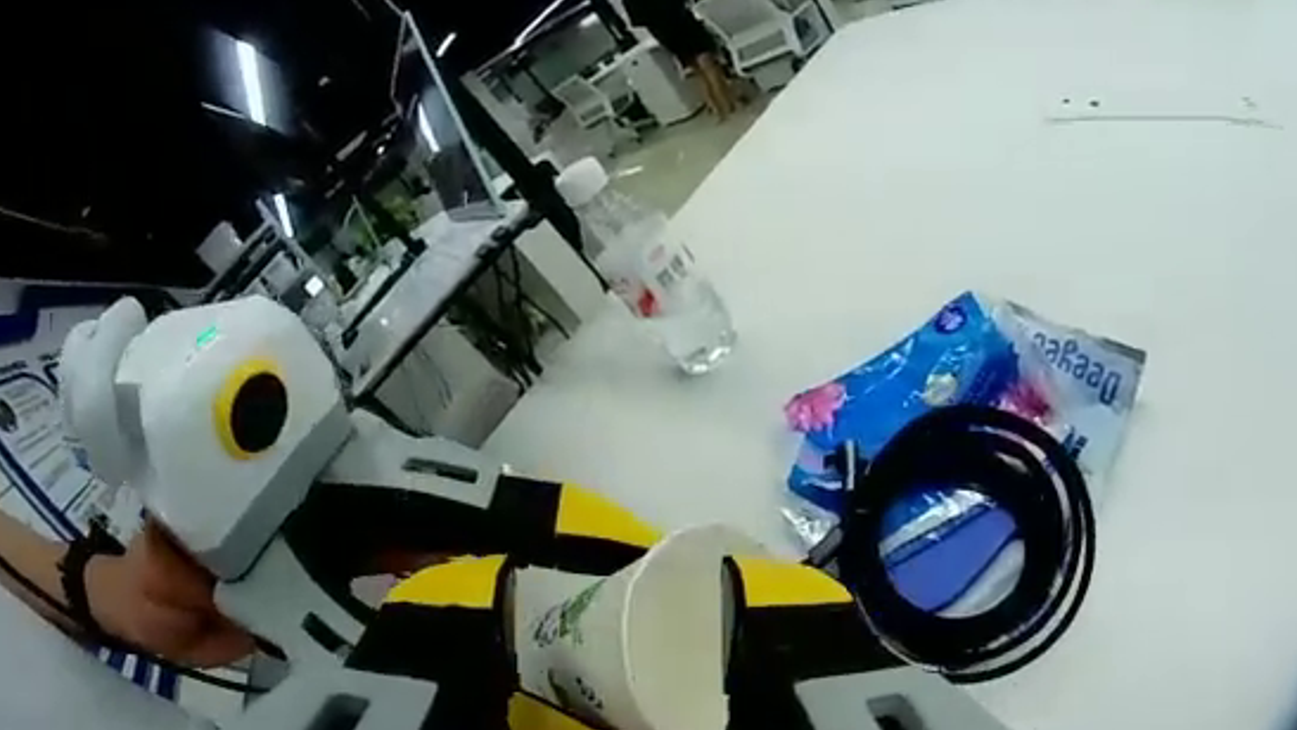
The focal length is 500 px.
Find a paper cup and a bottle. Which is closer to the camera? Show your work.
Paper cup: at (620, 648), depth ≈ 9.4 cm
Bottle: at (653, 273), depth ≈ 32.2 cm
Compare the depths: 9.4 < 32.2
Closer: paper cup
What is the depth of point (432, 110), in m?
0.507
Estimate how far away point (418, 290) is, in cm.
57.3
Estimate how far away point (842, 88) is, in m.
0.609
